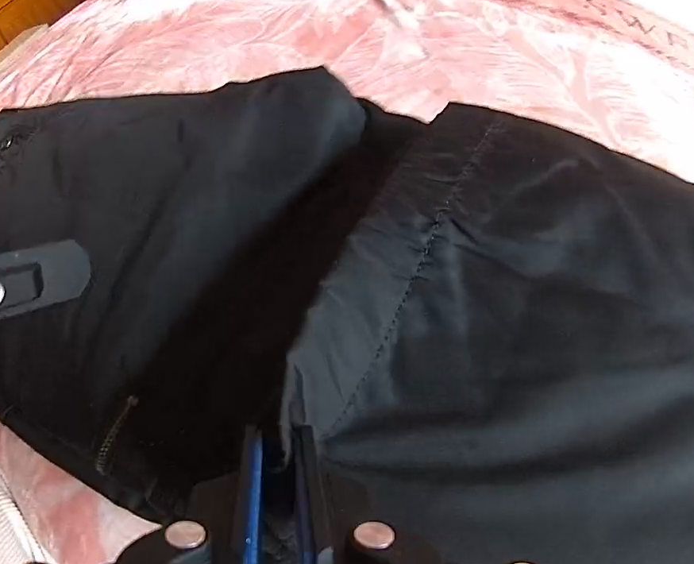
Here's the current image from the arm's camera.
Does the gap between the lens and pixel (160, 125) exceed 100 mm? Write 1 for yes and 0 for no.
1
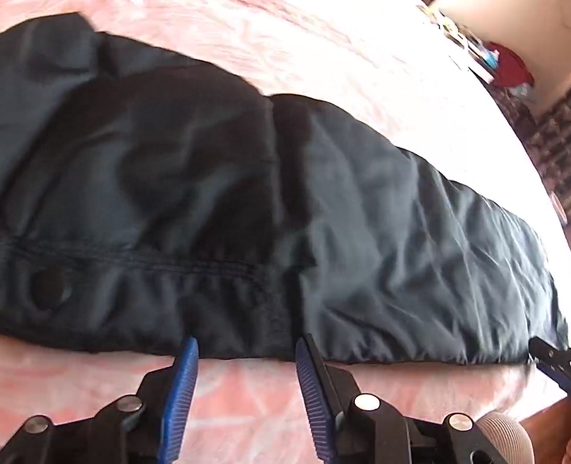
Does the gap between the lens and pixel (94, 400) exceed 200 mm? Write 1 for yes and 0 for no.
0
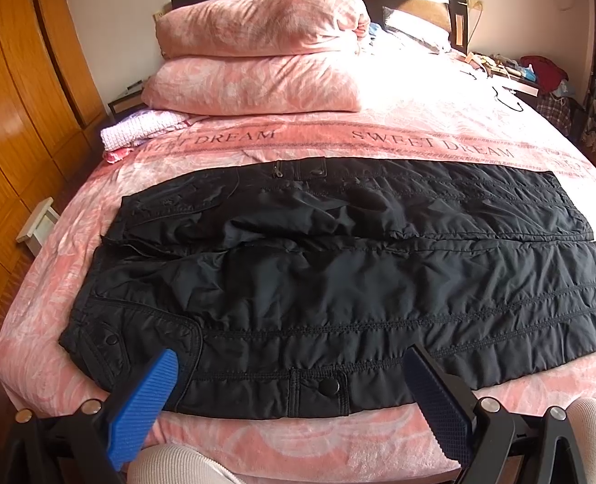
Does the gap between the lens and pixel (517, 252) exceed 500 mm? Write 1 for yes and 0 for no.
0
